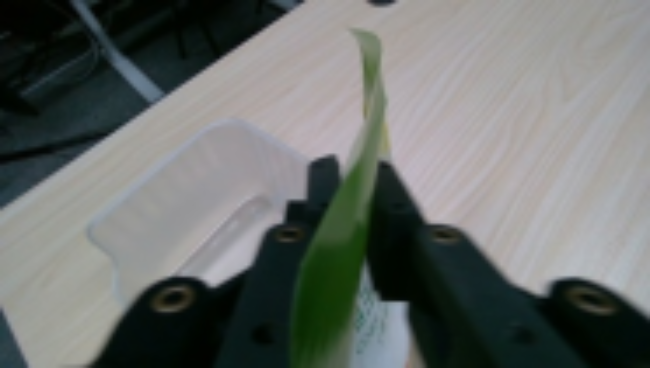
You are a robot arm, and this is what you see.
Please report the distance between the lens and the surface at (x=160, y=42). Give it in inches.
Roughly 61.5 in from the viewpoint.
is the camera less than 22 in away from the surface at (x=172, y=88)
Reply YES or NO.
NO.
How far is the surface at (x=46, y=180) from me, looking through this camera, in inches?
About 13.8 in from the camera.
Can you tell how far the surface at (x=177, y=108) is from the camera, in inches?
It's roughly 15.4 in from the lens.
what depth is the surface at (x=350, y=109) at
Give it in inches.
Approximately 14.3 in.
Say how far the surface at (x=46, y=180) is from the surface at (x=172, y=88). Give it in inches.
I'd say 45.7 in.
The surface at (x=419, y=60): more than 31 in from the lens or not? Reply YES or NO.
NO.
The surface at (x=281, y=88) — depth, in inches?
The camera is 15.4 in from the surface at (x=281, y=88).
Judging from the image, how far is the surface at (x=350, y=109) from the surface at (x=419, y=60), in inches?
I'd say 4.4 in.
